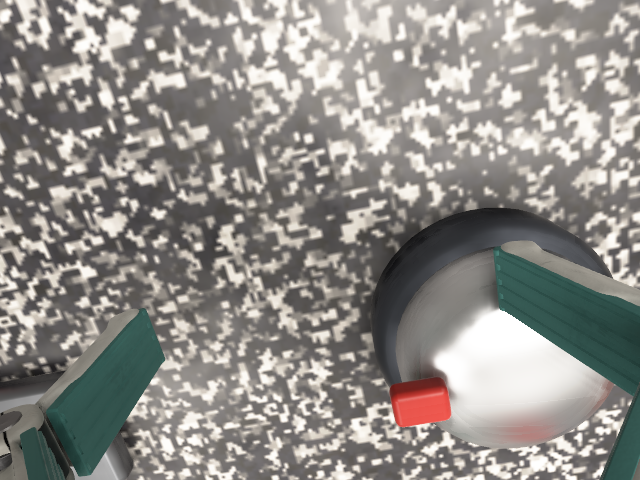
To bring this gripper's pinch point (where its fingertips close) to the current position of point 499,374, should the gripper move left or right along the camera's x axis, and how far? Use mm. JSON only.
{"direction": "right", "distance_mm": 65}

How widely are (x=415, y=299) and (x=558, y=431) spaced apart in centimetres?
7.8

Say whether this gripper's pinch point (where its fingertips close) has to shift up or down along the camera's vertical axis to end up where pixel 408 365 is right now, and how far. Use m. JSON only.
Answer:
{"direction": "down", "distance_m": 0.029}

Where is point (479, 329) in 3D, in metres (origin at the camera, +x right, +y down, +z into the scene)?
(0.059, 0.033, 0.166)

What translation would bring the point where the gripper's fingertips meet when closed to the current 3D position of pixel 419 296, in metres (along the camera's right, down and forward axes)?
(0.037, 0.000, 0.012)

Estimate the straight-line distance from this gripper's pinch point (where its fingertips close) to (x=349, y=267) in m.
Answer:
0.044

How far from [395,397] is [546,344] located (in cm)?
6.0

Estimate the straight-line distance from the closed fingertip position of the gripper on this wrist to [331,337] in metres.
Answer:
0.060

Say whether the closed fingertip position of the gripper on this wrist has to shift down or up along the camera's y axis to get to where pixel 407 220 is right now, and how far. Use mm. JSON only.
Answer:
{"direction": "up", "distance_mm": 32}

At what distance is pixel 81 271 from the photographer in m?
0.216

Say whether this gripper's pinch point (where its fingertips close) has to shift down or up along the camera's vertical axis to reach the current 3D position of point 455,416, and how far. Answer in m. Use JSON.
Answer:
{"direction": "down", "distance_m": 0.048}

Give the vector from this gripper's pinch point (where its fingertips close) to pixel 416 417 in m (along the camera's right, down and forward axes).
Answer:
(0.033, 0.044, -0.001)

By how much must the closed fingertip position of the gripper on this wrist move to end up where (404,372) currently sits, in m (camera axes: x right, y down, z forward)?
(0.031, 0.033, 0.017)

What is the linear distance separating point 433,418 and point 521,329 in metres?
0.047

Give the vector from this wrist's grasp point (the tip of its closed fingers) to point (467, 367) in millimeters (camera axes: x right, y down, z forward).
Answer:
(52, 26, 0)

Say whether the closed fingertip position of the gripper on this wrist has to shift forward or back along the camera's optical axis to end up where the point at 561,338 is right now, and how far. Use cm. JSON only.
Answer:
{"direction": "back", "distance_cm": 4.0}

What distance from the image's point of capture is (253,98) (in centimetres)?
18.8

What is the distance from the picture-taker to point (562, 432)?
18.5 cm

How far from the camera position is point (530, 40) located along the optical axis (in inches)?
7.03

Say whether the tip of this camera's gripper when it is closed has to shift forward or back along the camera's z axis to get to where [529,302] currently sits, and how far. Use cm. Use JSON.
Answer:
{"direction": "back", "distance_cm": 2.9}
